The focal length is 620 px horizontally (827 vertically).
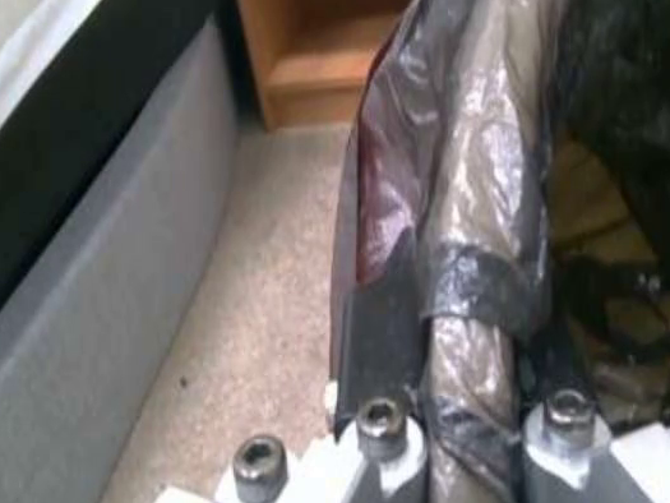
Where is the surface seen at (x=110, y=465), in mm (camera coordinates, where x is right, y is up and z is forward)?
(-233, -167, 669)

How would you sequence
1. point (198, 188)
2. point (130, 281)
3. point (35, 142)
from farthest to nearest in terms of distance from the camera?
point (198, 188)
point (130, 281)
point (35, 142)

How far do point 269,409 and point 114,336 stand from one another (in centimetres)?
17.9

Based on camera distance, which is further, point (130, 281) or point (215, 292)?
point (215, 292)

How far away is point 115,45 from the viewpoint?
0.703m

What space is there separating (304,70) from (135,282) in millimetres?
518

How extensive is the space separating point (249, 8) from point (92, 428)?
0.590m

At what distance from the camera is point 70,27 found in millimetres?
573

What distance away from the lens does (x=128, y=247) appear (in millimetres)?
692

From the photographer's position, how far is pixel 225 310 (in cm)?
84.4

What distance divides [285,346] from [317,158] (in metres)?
0.337

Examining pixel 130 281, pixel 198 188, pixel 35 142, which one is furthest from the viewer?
pixel 198 188

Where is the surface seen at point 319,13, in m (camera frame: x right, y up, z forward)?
(-0.029, 0.369, 1.286)

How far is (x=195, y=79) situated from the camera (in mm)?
858

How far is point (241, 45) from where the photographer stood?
1.067 m

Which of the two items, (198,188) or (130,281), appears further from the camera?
(198,188)

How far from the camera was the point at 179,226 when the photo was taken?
2.649 feet

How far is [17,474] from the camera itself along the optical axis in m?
0.549

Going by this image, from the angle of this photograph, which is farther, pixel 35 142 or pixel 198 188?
pixel 198 188

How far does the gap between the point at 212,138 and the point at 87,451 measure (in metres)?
0.390

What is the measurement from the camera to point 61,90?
24.34 inches

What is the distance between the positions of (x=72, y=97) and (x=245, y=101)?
566mm

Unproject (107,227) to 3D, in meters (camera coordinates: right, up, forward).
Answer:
(-0.232, 0.019, 0.660)
